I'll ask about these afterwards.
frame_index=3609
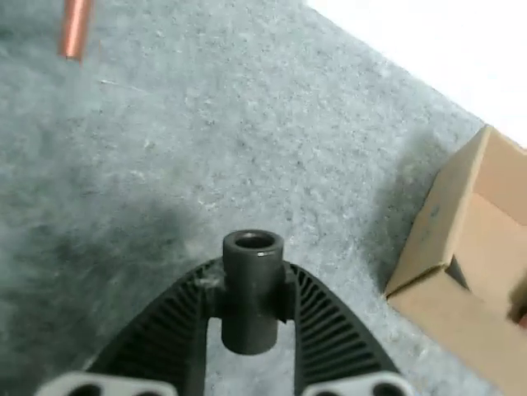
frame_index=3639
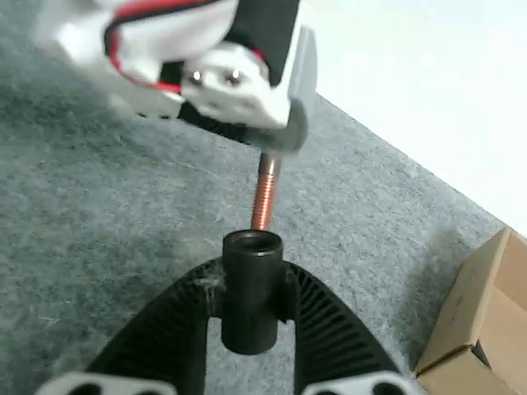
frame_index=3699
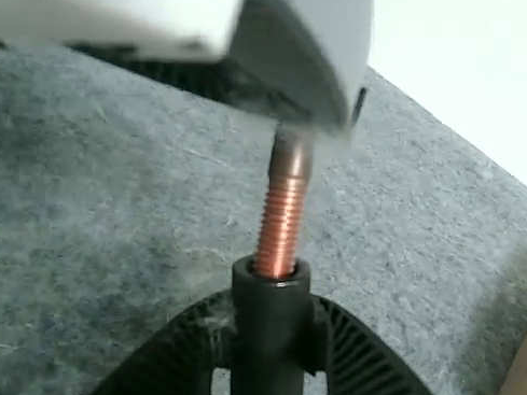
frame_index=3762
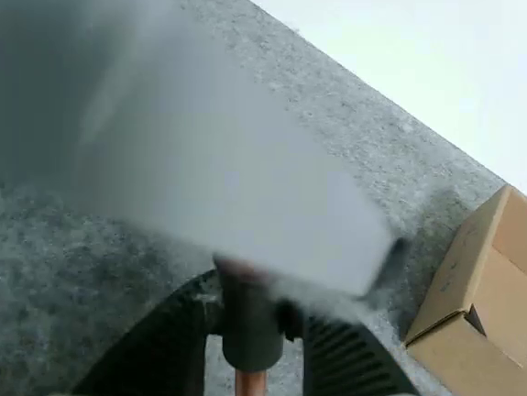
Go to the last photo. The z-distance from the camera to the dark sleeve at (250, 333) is 108 mm.
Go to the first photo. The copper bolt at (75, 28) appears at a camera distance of 131 mm.
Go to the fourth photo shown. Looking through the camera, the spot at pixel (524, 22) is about 347 mm away.
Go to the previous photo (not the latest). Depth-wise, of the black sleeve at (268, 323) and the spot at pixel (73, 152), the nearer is the black sleeve at (268, 323).
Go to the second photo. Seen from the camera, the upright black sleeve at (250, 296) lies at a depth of 107 mm.
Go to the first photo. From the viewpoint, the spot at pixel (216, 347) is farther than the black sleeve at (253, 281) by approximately 64 mm.
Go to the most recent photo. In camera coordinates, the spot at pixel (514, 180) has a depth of 417 mm.
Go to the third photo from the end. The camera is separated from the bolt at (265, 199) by 156 mm.
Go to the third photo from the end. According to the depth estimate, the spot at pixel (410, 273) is 305 mm from the camera.
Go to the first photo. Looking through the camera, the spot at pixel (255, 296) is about 108 mm away.
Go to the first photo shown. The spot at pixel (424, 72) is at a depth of 385 mm.
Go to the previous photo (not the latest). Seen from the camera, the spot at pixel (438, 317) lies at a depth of 273 mm.
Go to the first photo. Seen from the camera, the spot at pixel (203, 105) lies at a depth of 254 mm.
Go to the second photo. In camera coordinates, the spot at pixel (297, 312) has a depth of 101 mm.
